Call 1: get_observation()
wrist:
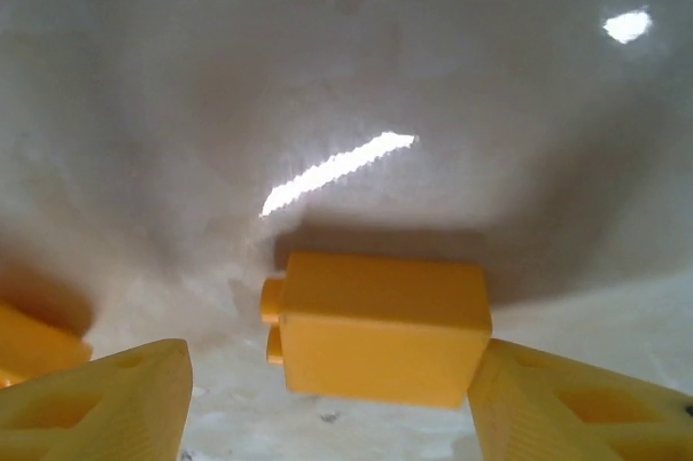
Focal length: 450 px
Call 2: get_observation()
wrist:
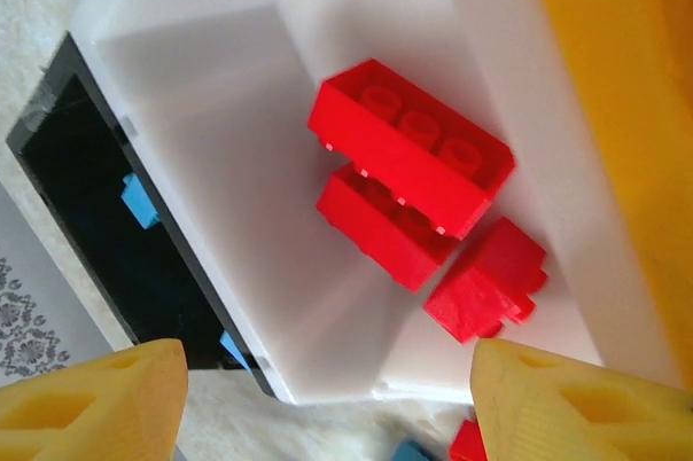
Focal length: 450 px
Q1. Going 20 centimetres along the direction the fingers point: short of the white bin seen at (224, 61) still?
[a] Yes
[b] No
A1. b

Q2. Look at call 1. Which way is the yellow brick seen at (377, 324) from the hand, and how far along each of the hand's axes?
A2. right by 0.9 centimetres, up by 1.6 centimetres, back by 0.6 centimetres

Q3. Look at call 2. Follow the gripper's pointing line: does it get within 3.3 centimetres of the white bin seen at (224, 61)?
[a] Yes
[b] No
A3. b

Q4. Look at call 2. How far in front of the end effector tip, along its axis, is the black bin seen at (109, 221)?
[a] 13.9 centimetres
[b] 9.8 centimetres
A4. a

